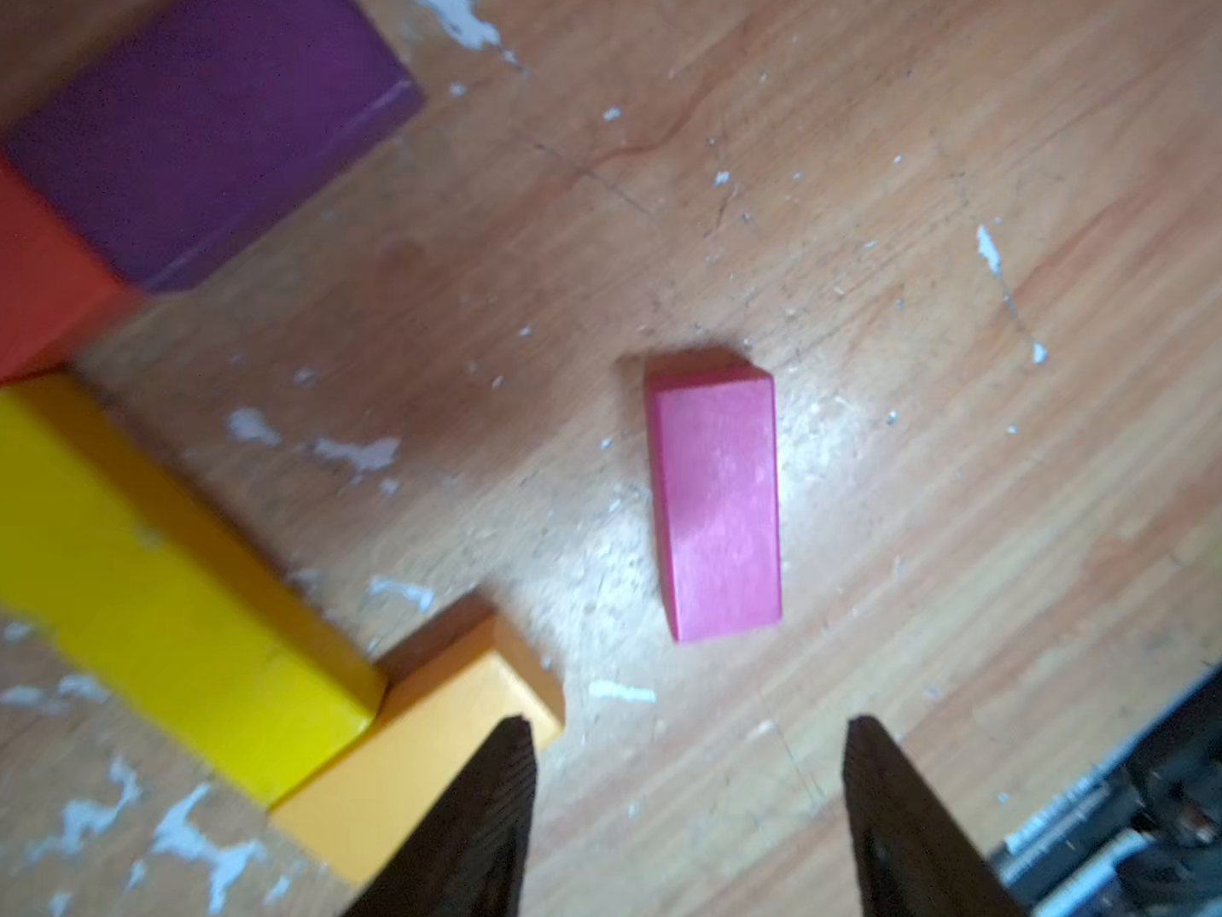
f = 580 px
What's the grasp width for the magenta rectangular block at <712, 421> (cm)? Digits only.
2.8
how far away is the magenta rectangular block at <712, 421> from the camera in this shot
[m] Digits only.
0.126
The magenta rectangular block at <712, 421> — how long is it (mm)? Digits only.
60
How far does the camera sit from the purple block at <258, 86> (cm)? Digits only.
9.9
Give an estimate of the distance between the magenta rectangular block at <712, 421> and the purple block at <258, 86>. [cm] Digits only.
10.1
